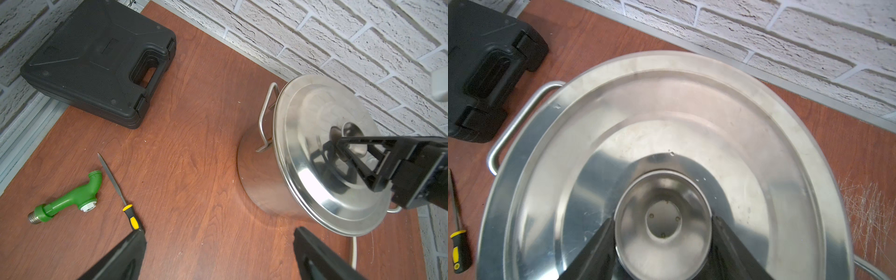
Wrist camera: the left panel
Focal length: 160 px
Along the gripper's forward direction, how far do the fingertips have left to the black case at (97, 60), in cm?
Only counting the approach direction, the black case at (97, 60) is forward of the fingertip plane by 25.0 centimeters.
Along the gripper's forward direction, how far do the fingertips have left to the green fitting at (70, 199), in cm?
Only counting the approach direction, the green fitting at (70, 199) is forward of the fingertip plane by 12.7 centimeters.
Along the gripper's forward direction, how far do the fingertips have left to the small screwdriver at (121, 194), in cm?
Only counting the approach direction, the small screwdriver at (121, 194) is forward of the fingertip plane by 15.9 centimeters.
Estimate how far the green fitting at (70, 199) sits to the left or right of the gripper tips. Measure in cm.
Centering the tool tip on the green fitting at (70, 199) calls for a sideways translation of 24.4 centimeters left.
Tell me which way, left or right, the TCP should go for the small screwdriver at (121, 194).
Aligning the TCP with the small screwdriver at (121, 194) requires a shift to the left.
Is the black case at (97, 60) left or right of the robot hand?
With the gripper as reference, the black case at (97, 60) sits to the left.
